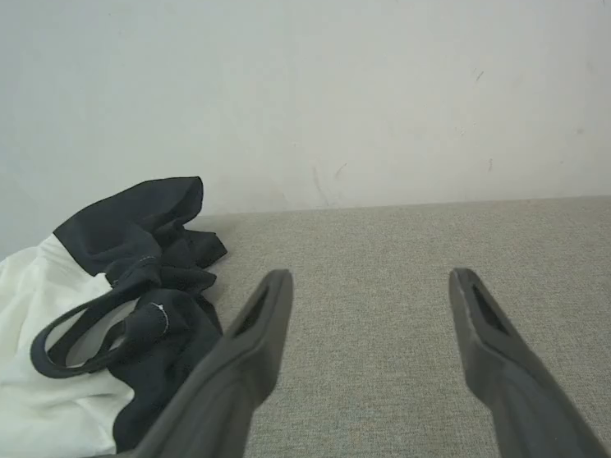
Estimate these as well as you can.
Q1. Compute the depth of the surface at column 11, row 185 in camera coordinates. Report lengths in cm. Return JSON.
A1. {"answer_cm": 71.1}

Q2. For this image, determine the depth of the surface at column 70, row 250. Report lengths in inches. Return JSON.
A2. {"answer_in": 15.6}

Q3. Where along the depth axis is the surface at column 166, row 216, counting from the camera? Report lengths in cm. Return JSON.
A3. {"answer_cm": 42.4}

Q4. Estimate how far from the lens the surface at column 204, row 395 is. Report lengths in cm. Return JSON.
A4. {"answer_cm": 7.1}

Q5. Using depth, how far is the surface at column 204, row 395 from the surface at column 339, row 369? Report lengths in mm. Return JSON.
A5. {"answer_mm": 215}

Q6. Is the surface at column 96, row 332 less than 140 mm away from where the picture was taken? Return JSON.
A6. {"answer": false}

